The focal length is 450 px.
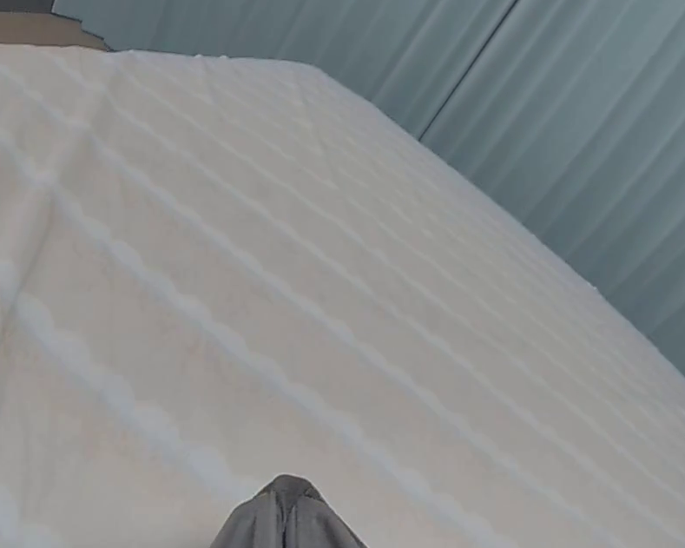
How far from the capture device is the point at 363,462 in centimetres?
25.7

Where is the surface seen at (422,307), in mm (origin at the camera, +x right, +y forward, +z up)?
(79, 446, -32)

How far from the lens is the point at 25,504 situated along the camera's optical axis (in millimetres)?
138

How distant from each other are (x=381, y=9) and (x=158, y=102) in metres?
1.06

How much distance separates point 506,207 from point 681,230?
550 millimetres

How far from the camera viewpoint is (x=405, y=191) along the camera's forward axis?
27.78 inches

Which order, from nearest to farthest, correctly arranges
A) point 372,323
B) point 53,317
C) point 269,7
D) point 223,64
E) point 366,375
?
point 53,317, point 366,375, point 372,323, point 223,64, point 269,7

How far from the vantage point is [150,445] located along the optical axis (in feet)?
0.62

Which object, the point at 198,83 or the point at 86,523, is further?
the point at 198,83

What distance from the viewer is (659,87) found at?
1.09m

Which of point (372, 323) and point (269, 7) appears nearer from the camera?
point (372, 323)

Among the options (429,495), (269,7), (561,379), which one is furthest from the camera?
(269,7)

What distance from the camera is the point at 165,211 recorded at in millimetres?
325

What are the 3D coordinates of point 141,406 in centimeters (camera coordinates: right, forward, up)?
(-9.6, 20.1, -6.4)

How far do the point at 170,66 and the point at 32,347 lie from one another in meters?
0.52

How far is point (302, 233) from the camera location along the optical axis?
421 mm

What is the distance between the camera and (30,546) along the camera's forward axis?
128mm

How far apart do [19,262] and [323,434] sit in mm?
200

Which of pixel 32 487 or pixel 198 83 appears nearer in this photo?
pixel 32 487

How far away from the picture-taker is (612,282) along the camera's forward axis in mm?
1322

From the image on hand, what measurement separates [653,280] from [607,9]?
2.628 feet

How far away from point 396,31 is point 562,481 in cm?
128.5

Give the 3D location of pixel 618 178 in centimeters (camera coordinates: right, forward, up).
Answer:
(81.0, 122.2, 27.5)
